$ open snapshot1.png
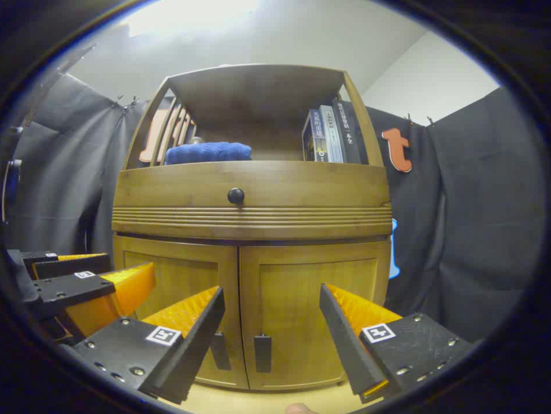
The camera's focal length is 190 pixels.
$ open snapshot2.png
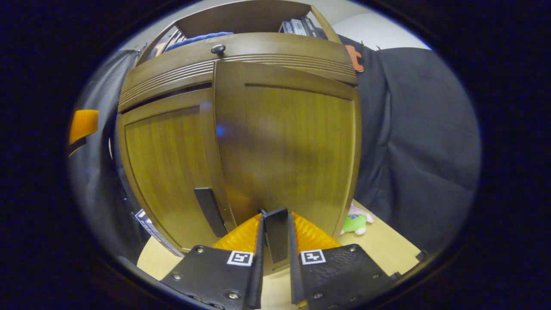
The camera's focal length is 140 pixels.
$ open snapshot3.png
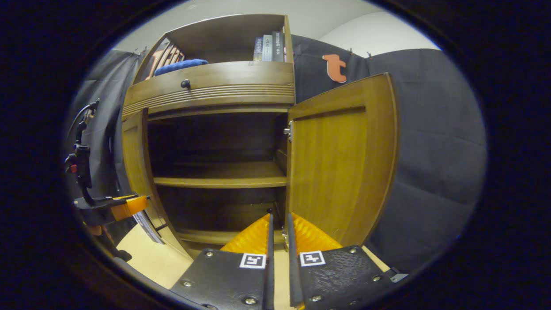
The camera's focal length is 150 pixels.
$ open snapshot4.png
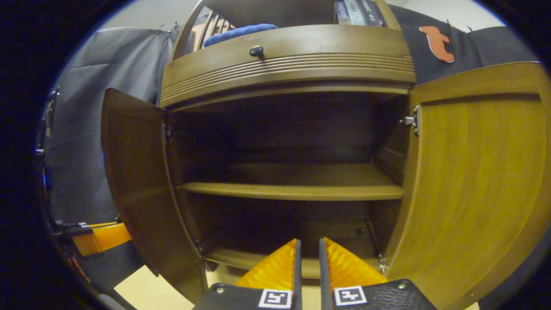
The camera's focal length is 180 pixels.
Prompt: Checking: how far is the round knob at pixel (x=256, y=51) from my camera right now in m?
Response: 0.249 meters

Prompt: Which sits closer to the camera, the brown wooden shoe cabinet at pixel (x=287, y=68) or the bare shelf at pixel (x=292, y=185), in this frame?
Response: The brown wooden shoe cabinet

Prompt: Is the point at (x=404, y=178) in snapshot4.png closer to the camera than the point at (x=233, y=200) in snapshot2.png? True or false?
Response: False

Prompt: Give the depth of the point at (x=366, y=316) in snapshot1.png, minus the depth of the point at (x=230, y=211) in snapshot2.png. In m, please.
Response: -0.054 meters

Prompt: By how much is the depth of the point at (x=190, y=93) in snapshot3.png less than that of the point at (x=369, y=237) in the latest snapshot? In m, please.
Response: 0.205 meters

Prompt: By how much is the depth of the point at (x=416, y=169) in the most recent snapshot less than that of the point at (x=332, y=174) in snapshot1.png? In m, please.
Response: 0.094 meters

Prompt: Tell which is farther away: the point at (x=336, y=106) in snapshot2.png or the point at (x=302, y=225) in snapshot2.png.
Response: The point at (x=336, y=106) in snapshot2.png

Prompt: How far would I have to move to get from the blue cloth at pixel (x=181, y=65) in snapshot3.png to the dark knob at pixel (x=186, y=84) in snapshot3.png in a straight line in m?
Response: 0.123 meters

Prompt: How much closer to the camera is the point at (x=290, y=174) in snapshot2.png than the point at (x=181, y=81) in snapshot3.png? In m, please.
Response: 0.094 meters

